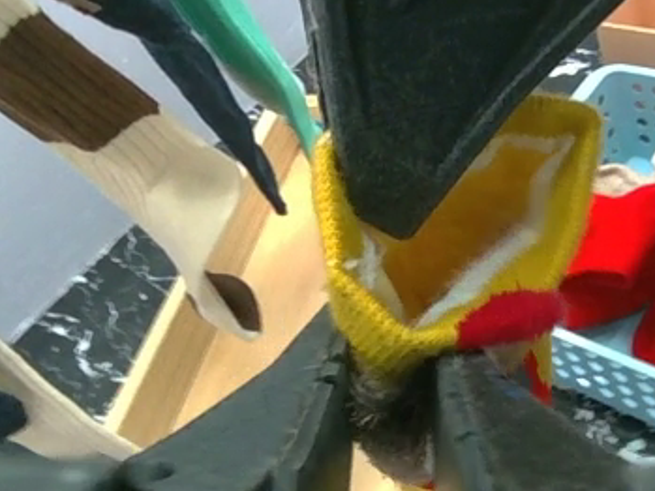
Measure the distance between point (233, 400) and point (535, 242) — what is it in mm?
58

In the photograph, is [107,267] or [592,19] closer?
[592,19]

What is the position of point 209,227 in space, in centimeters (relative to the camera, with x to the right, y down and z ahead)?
(-5.4, -0.9, 38.8)

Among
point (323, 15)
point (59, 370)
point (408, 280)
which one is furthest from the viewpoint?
point (59, 370)

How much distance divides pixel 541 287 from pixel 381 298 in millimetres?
25

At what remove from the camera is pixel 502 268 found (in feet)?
0.420

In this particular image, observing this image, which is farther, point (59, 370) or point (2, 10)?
point (59, 370)

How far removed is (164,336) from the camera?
599mm

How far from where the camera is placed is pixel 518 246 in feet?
0.429

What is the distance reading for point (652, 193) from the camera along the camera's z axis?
0.463 meters

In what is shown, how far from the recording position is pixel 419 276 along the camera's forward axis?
0.134 meters

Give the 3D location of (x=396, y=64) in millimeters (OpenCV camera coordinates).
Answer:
(10, -25, 112)

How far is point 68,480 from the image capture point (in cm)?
3.5

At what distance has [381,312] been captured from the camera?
4.54 inches

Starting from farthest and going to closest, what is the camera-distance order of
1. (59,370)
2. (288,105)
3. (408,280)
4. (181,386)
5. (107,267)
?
(107,267), (59,370), (181,386), (288,105), (408,280)

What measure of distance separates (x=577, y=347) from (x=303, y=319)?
242 millimetres

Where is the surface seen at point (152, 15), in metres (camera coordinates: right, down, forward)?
(-0.071, -0.095, 0.339)

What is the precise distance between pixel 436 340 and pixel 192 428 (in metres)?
0.039

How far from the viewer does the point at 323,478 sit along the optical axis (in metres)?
0.083

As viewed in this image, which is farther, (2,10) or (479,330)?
(2,10)

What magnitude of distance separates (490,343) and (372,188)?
0.095 feet

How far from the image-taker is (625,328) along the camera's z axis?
49.1cm

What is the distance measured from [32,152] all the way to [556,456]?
707 mm
